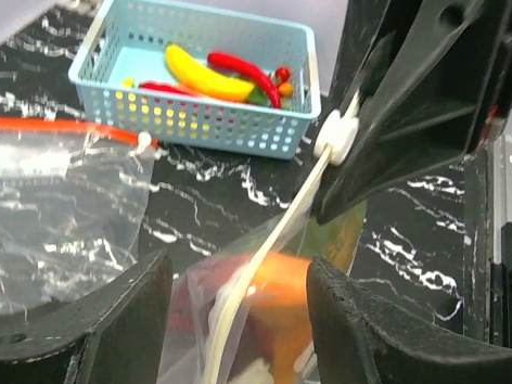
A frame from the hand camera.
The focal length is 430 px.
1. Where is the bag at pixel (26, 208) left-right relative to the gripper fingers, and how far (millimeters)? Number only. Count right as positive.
-234
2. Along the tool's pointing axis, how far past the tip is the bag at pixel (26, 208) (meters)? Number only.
0.215
